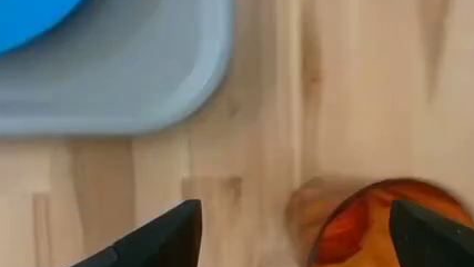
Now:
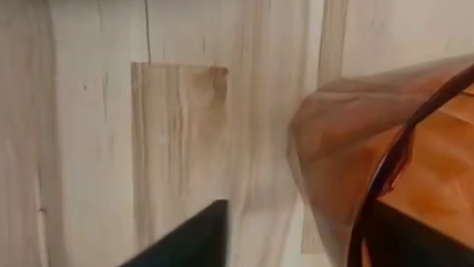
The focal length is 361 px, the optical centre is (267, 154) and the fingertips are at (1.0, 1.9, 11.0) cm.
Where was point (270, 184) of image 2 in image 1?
[275, 251]
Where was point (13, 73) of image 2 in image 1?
[110, 192]
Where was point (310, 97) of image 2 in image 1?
[297, 191]
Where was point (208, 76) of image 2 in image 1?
[229, 183]
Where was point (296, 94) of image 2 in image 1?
[289, 188]
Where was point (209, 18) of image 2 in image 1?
[227, 148]
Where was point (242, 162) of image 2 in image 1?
[255, 239]
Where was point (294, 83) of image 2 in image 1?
[286, 182]
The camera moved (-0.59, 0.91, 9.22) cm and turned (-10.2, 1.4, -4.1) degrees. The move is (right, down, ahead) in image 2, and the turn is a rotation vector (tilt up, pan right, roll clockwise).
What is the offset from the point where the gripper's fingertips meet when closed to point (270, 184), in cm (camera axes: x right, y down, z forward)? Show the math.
Same point in image 1: (275, 251)
Lens distortion: small
Corrected for the turn = (275, 251) rotated by (10.2, -1.4, 4.1) degrees = (262, 185)
Parallax in x = 262 - 270 = -8 px, too small to triangulate
Depth ≈ 18.8 cm
Right of the camera = (x - centre x) * depth / focal length = (270 - 267) * 18.8 / 361 = 0.2 cm
Down from the camera = (y - centre y) * depth / focal length = (184 - 154) * 18.8 / 361 = 1.6 cm
Offset = (right, down, depth) - fingertips = (0.2, 1.6, 18.8) - (1.0, 1.9, 11.0) = (-0.8, -0.3, 7.8) cm
Between the fingers? no
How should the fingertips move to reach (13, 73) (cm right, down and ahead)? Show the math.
Same point in image 1: (110, 192)
Lens distortion: small
Corrected for the turn = (110, 192) rotated by (10.2, -1.4, 4.1) degrees = (99, 116)
Parallax in x = 99 - 13 = 86 px
Pixels from centre = 99 - 267 = -168 px
Depth = (focal length * move right - pixels from centre * move ahead) / parallax = (361 * (-0.59) - (-168) * 9.22) / 86 = (-212.99 - (-1548.96)) / 86 = 1335.97 / 86 = 15.5 cm
Right of the camera = (x - centre x) * depth / focal length = (13 - 267) * 15.5 / 361 = -10.9 cm
Down from the camera = (y - centre y) * depth / focal length = (73 - 154) * 15.5 / 361 = -3.5 cm
Offset = (right, down, depth) - fingertips = (-10.9, -3.5, 15.5) - (1.0, 1.9, 11.0) = (-11.9, -5.4, 4.5) cm
Between the fingers? no
